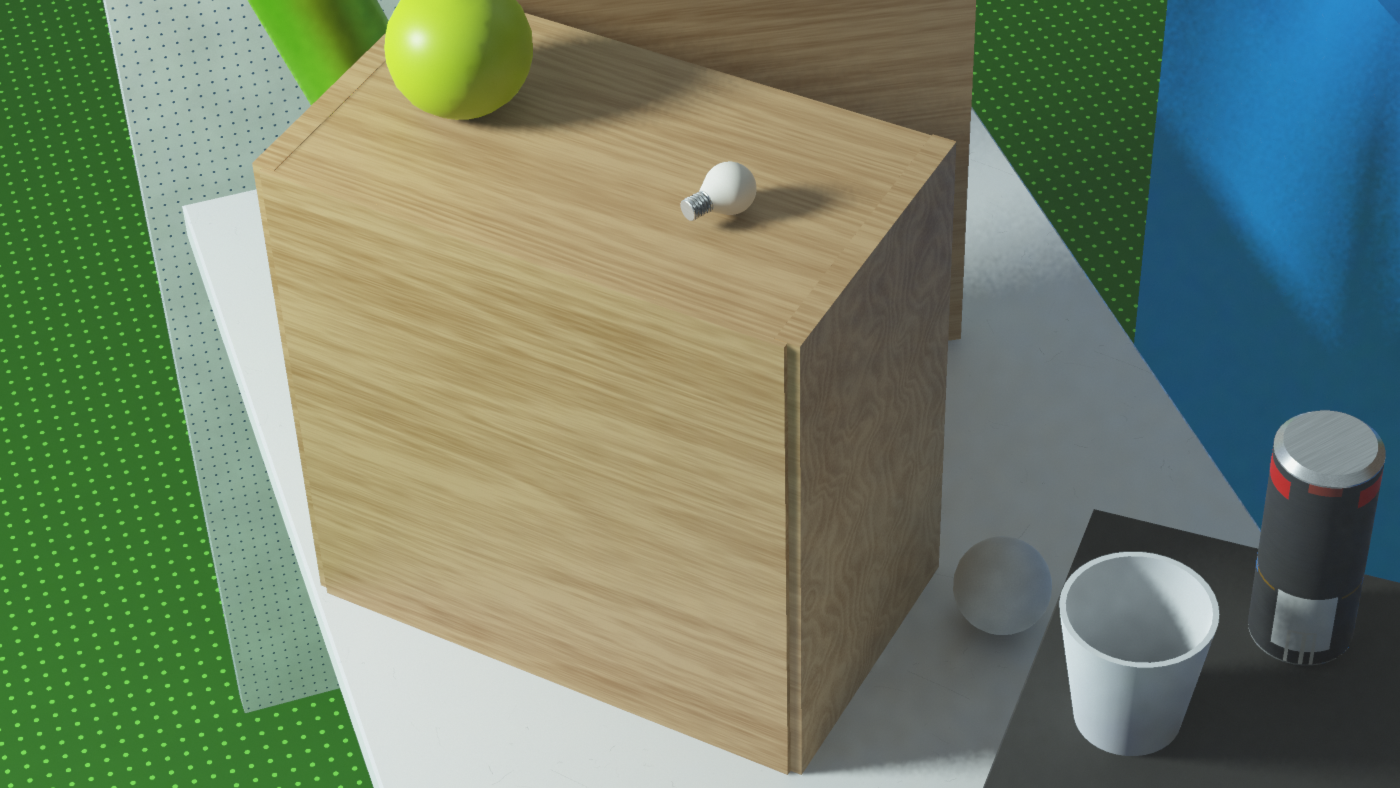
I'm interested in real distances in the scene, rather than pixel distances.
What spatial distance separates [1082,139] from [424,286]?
1804 millimetres

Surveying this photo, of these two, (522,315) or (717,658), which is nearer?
(522,315)

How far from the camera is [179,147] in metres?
2.235

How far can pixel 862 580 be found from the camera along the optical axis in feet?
5.358

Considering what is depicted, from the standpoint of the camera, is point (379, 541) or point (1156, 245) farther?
point (1156, 245)

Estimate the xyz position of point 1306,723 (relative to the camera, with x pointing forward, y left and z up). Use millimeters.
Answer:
(1472, -301, -163)

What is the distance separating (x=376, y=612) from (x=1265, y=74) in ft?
2.518

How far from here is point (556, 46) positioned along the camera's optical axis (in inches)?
63.58

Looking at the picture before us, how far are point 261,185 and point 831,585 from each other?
0.368 meters

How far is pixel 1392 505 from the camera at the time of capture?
205.8 cm

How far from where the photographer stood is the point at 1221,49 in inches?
84.58

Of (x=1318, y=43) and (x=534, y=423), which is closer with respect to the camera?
(x=534, y=423)

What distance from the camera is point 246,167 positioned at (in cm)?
226.7

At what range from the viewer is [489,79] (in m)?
1.529

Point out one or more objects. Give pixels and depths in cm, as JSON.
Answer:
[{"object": "can", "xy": [1315, 536], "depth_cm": 143.3}, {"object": "bulb", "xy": [722, 192], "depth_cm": 148.6}]

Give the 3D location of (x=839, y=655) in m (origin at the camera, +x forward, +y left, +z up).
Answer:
(1.638, -0.077, -0.144)

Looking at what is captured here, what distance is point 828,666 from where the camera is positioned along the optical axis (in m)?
1.626

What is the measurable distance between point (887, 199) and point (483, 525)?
303mm
